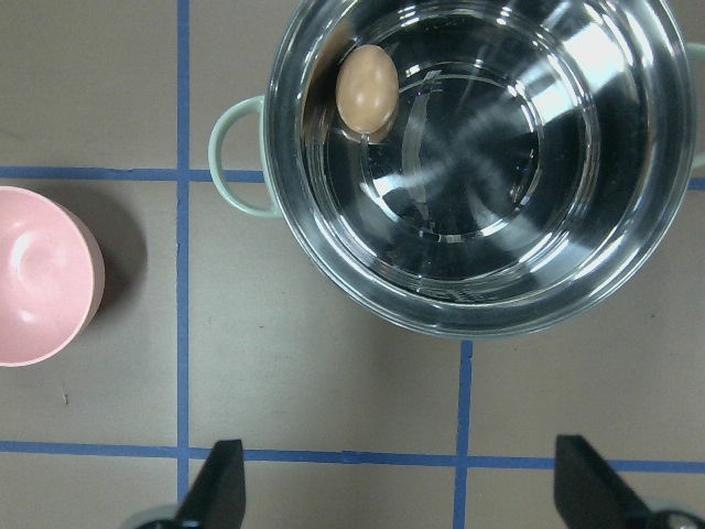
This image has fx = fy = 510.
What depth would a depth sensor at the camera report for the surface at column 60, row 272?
420 mm

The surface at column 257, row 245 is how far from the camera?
423 mm

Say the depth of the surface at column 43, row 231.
415 mm

